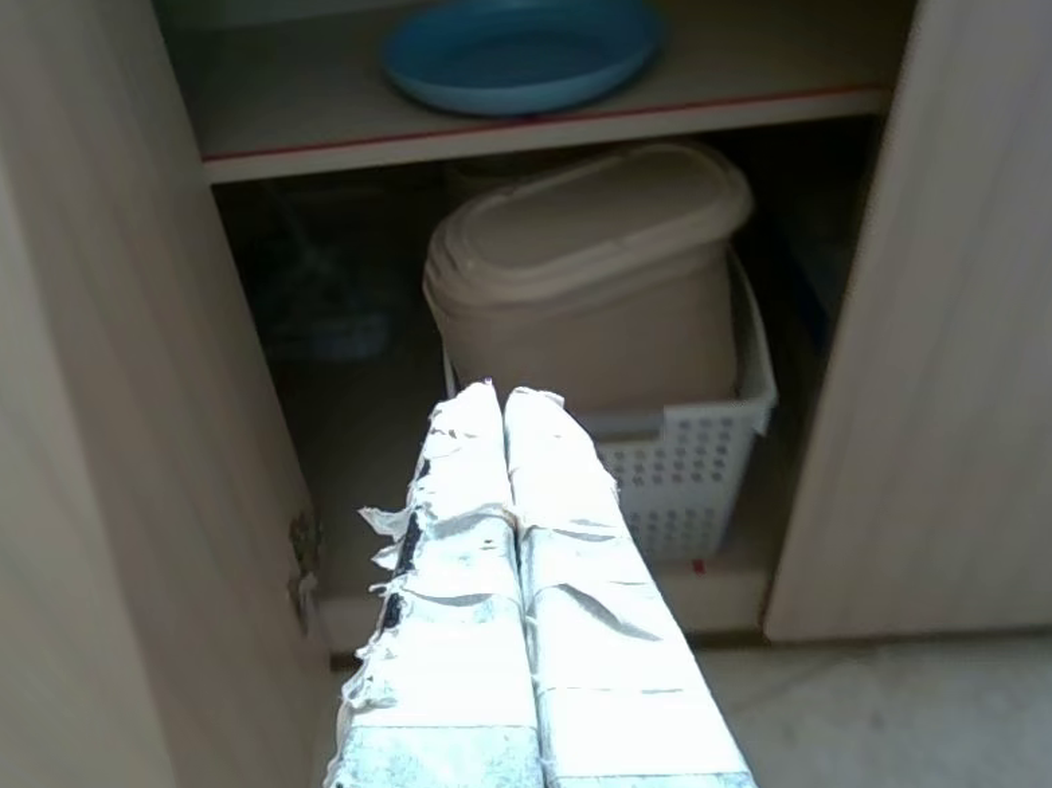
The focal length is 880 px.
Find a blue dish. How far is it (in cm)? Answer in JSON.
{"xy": [513, 50], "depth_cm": 65.7}
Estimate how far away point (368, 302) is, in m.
1.144
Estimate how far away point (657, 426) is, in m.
0.696
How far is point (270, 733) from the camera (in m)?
0.657
